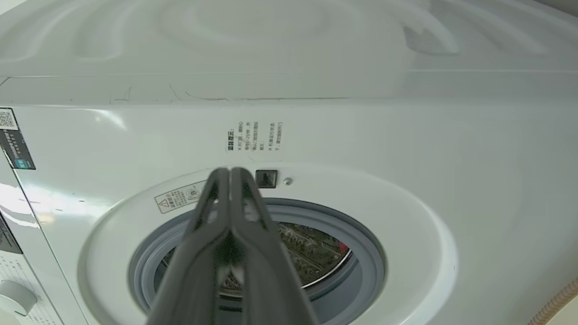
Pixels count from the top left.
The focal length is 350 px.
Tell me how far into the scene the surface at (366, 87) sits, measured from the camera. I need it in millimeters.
320 mm
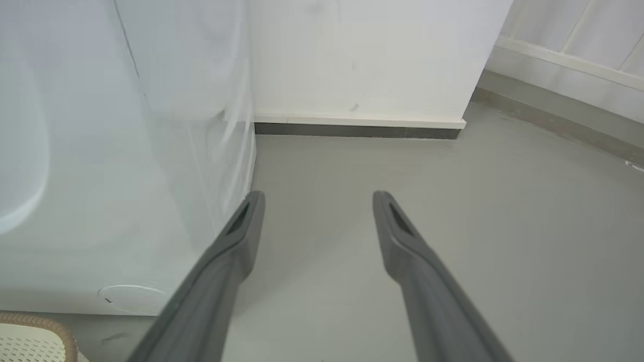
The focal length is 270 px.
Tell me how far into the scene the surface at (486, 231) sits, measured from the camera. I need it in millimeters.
662 mm
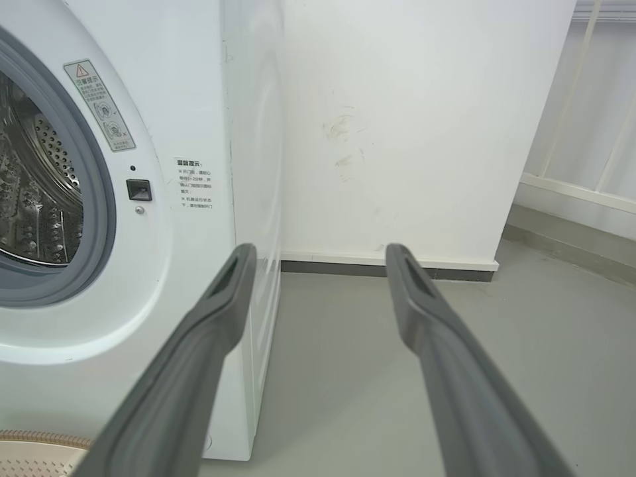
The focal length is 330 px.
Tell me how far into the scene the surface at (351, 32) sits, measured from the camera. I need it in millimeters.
778 mm
